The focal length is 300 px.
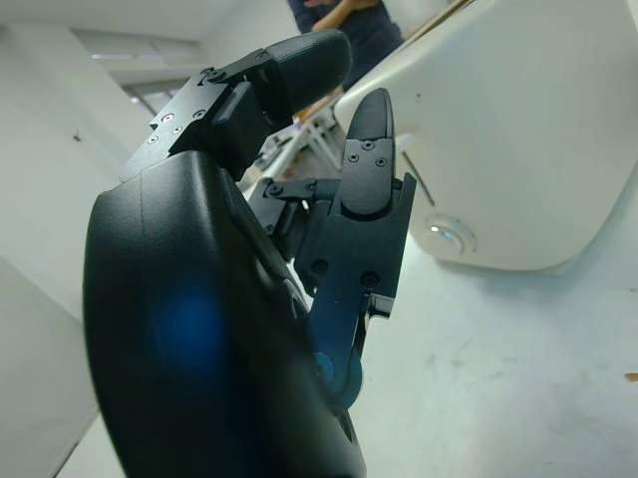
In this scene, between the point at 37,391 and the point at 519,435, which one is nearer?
the point at 519,435

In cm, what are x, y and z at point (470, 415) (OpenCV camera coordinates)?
(8.9, 10.4, 16.5)

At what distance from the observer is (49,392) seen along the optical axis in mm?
1163

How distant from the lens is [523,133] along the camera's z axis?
0.489 ft

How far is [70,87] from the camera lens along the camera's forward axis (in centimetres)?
209.0

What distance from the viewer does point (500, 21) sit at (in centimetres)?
13.0

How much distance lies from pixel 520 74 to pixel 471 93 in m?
0.023

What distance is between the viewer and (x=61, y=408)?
116.7 cm

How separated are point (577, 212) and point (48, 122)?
100.59 inches

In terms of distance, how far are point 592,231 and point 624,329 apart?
6.2 cm

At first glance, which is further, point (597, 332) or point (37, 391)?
point (37, 391)

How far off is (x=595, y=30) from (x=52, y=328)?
183.4cm

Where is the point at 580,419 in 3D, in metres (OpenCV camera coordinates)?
(0.126, 0.088, 0.134)

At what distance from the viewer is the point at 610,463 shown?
0.378 feet

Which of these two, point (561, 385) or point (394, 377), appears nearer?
point (561, 385)

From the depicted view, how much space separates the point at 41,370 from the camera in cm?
118.2

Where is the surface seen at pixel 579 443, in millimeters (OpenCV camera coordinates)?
(121, 96, 128)

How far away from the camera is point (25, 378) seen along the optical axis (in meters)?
1.121

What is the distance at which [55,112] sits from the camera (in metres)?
1.919

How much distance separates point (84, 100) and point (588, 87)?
111.70 inches

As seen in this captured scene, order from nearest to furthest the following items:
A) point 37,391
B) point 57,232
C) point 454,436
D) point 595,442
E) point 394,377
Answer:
point 595,442
point 454,436
point 394,377
point 37,391
point 57,232

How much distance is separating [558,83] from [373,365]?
212 millimetres

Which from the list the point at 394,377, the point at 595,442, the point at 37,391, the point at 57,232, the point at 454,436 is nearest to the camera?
the point at 595,442
